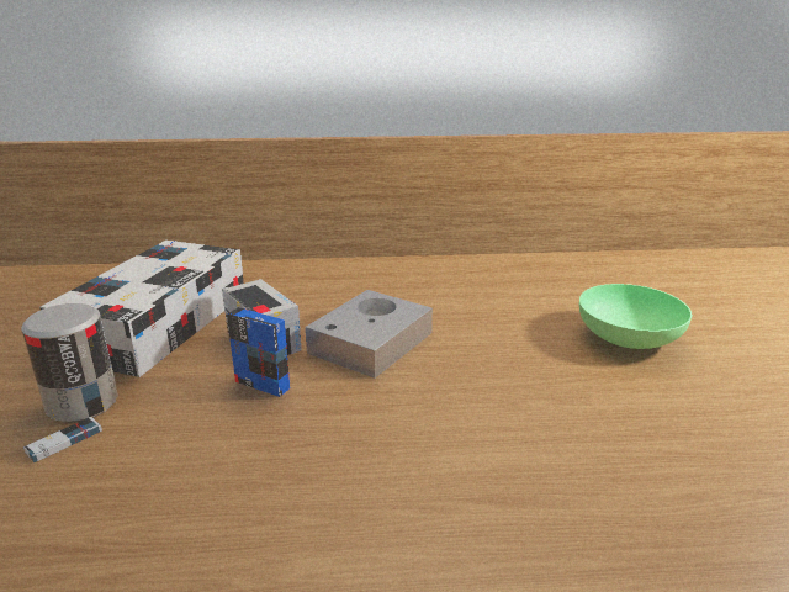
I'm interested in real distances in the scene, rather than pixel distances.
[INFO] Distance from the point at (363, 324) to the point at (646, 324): 15.3 in
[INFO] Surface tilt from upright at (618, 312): 54 degrees
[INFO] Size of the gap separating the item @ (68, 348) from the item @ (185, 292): 1.1 in
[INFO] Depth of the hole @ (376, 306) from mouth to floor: 0.7 in
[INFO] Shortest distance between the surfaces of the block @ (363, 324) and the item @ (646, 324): 7.6 in
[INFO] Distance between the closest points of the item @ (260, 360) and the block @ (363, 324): 2.9 in
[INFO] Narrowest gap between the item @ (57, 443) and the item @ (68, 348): 0.2 in
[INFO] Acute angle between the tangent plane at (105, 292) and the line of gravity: 90 degrees
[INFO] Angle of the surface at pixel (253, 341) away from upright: 0 degrees
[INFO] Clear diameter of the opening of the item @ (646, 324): 5.3 in
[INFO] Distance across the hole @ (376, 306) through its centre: 2.1 in
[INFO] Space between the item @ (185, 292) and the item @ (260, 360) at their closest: 4.5 in
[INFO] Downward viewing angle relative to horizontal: 25 degrees
